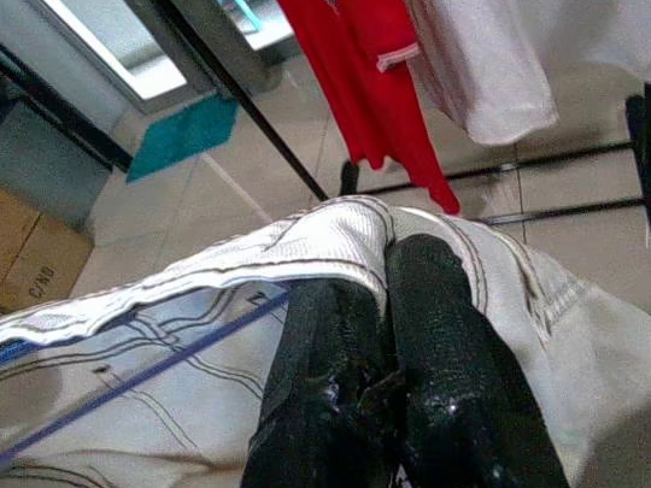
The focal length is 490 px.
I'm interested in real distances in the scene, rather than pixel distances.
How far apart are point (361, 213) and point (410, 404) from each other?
0.144 ft

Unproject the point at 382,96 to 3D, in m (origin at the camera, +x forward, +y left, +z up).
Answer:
(0.676, -0.082, 0.209)

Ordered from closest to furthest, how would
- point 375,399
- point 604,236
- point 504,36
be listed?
1. point 375,399
2. point 504,36
3. point 604,236

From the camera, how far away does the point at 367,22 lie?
557mm

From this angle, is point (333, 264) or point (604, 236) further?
point (604, 236)

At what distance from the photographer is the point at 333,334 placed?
0.07 m

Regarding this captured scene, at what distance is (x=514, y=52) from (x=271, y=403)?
0.68 m

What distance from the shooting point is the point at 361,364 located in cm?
6.4

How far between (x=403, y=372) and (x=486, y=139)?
787mm

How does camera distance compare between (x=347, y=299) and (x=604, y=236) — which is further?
(x=604, y=236)

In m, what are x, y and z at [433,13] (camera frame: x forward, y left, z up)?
(0.645, -0.149, 0.316)

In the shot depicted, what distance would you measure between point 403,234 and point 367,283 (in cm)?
3.0

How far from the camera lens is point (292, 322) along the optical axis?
0.07m

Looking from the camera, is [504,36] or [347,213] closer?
[347,213]

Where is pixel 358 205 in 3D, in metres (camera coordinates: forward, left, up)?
(0.099, -0.007, 0.008)

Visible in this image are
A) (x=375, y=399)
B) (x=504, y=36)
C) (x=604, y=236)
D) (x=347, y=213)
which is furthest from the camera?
(x=604, y=236)

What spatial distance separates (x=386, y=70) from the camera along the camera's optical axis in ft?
2.09

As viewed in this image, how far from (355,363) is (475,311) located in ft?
0.06

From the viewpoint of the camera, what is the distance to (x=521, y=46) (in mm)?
619

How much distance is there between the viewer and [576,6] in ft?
2.02

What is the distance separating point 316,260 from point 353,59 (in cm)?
63.7

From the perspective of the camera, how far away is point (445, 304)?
0.07 meters

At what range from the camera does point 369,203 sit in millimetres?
103
